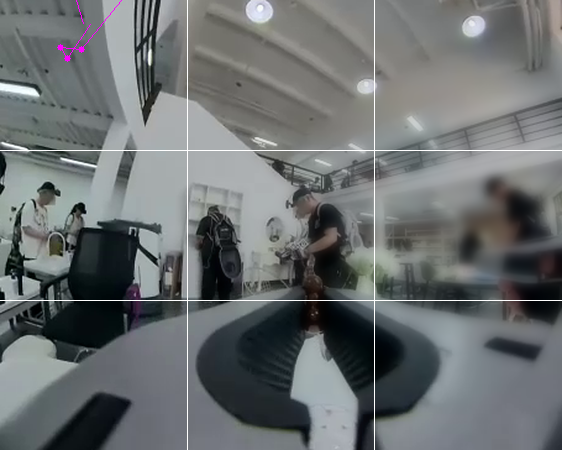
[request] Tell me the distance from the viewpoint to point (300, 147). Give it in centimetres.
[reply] 978 cm
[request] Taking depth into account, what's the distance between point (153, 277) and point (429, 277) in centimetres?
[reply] 361 cm
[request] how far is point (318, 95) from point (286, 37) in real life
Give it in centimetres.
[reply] 281 cm
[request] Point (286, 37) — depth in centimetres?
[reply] 394 cm
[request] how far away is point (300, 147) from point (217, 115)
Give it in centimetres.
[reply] 467 cm
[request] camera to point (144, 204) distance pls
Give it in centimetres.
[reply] 320 cm
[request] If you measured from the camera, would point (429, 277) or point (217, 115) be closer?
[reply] Point (429, 277)
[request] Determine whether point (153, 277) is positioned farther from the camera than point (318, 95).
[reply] Nope
